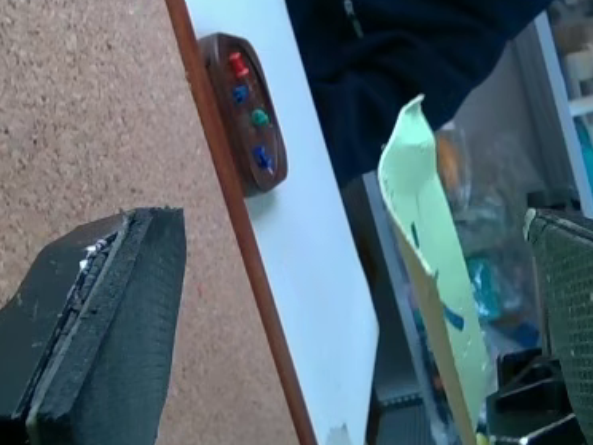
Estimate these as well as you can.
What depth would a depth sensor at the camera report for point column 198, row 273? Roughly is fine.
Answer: 24 cm
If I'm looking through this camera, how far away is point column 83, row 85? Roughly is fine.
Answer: 18 cm
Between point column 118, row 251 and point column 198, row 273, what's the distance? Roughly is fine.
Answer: 16 cm
